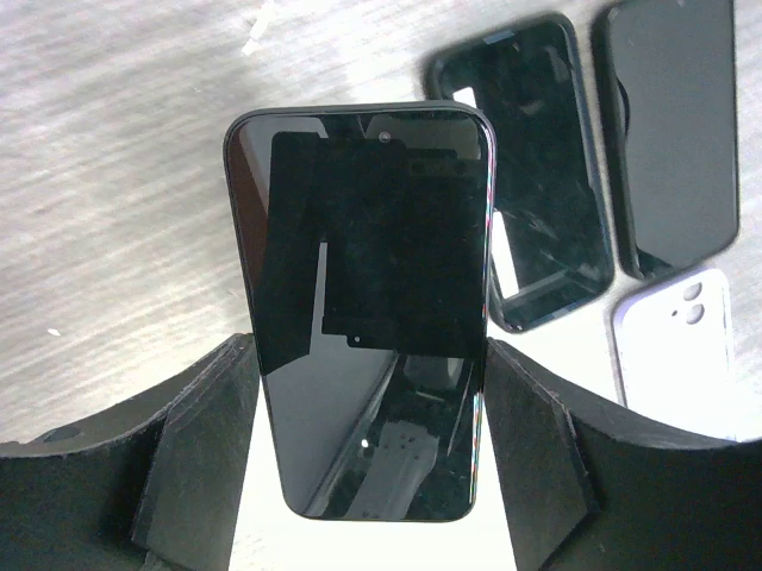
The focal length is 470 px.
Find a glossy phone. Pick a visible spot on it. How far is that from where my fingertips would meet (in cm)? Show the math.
Where the fingertips would meet: at (371, 345), depth ≈ 14.9 cm
Glossy phone: at (363, 202), depth ≈ 12.4 cm
Ahead = object depth - fingertip depth = 12.4 - 14.9 = -2.5 cm
Right of the fingertips ≈ -0.2 cm
Down from the fingertips ≈ -4.1 cm
Straight-line distance = sqrt(ahead^2 + right^2 + down^2) = sqrt((-2.5)^2 + (-0.2)^2 + (-4.1)^2) = 4.8 cm
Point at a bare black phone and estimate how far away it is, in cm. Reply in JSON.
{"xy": [664, 52], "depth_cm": 23.2}
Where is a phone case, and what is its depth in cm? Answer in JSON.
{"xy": [673, 332], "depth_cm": 30.1}
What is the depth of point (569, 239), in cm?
24.8
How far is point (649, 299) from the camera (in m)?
0.288
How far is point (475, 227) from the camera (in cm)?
12.6
